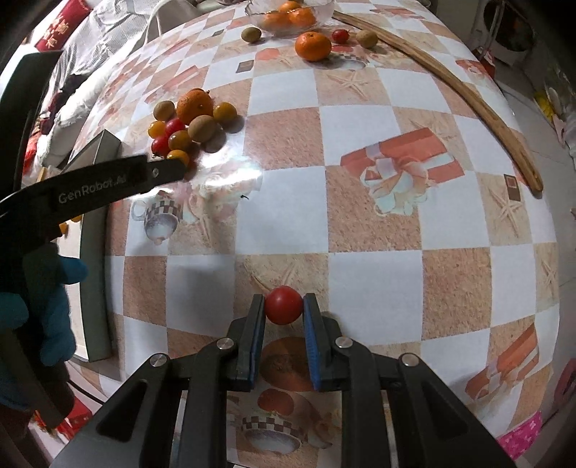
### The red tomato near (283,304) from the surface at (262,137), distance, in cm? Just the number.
13.7

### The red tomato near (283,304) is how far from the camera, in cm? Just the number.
10.9

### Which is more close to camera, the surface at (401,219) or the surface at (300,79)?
surface at (401,219)

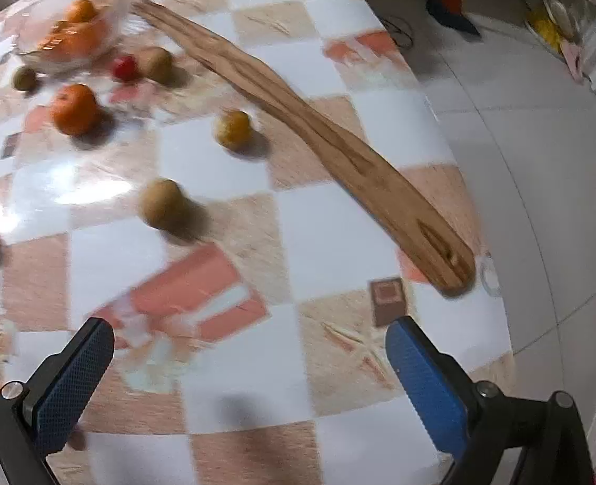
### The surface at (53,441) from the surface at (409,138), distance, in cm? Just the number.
23.2

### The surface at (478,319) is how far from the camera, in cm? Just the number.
16.7

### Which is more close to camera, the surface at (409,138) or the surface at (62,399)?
surface at (62,399)

